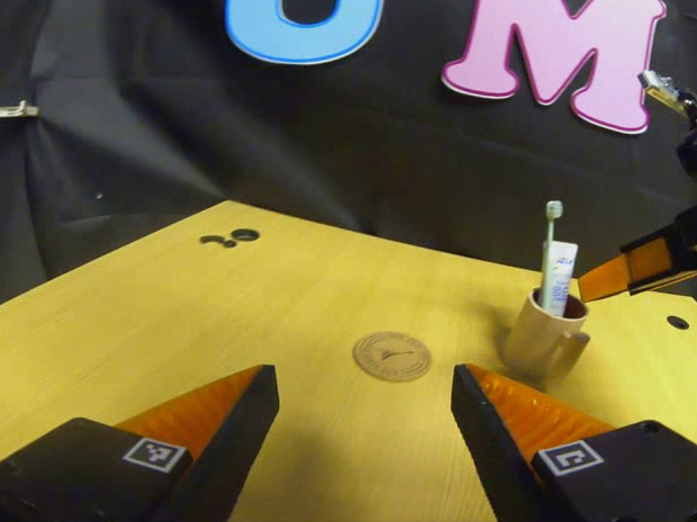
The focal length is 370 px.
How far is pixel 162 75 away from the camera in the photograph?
1.849 feet

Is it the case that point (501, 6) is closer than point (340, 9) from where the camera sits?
Yes

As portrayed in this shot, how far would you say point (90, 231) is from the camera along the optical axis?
2.145ft

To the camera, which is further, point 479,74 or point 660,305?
point 660,305

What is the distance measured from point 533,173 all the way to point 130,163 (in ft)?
2.623

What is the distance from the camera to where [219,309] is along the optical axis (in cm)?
43.8

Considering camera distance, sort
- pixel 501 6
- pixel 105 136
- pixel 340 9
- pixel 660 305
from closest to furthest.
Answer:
pixel 501 6 < pixel 340 9 < pixel 660 305 < pixel 105 136

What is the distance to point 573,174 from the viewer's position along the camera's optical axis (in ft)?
1.672

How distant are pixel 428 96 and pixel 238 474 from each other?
578 mm

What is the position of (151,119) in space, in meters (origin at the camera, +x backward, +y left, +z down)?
(-0.622, 0.423, -0.318)

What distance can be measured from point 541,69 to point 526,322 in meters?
0.423

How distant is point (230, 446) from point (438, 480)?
23.3 centimetres

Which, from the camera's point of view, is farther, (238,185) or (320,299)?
(238,185)

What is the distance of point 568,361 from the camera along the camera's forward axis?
12.66 inches

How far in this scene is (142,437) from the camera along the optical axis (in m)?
0.084

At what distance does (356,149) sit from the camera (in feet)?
1.993

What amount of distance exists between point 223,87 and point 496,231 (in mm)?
605

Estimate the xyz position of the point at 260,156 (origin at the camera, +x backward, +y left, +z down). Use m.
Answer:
(-0.671, 0.177, -0.229)

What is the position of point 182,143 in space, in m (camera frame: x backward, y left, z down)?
(-0.664, 0.354, -0.268)

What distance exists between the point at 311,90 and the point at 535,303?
512mm

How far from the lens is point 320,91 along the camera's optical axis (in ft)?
1.796

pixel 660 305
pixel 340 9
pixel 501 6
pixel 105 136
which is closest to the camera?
pixel 501 6

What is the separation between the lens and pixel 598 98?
414 millimetres
